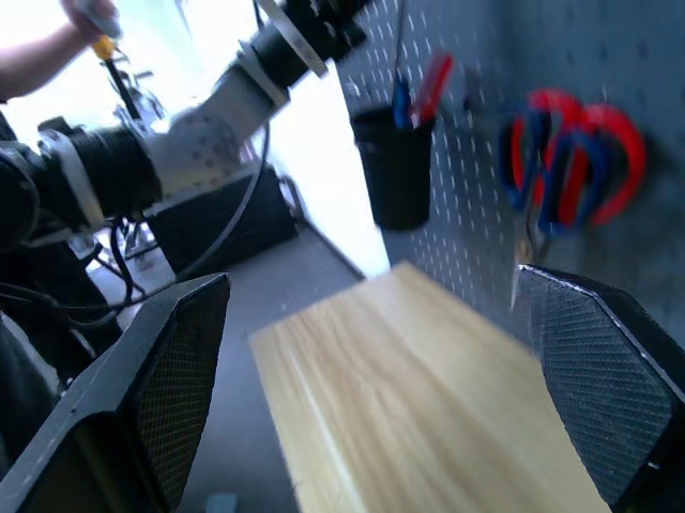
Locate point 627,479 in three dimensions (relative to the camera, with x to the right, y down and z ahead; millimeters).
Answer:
(45, 35, 65)

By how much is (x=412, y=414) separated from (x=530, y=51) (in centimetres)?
34.5

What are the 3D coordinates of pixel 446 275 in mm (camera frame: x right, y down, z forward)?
(166, 31, 641)

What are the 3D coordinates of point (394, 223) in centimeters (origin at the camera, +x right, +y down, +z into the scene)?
(6.1, -3.3, 45.1)

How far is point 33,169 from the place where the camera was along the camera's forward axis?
0.27 m

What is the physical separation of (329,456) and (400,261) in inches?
16.40

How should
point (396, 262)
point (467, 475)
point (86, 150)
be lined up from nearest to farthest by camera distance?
point (86, 150) → point (467, 475) → point (396, 262)

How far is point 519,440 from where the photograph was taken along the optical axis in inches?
14.53

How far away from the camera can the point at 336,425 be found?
1.484ft

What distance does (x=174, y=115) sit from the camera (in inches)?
12.39

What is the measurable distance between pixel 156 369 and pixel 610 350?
0.07 m

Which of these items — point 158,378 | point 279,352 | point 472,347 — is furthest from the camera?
point 279,352

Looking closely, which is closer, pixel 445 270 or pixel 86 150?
pixel 86 150

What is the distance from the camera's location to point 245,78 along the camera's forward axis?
1.018ft

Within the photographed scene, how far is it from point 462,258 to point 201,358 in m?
0.53

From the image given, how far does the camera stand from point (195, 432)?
0.251ft

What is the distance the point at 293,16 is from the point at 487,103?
177 millimetres

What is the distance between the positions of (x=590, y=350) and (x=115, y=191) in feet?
1.00

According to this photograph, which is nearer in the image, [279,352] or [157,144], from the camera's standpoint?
[157,144]

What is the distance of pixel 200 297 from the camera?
0.08 meters

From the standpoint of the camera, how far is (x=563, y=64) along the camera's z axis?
27.6cm

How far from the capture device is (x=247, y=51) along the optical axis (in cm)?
30.2
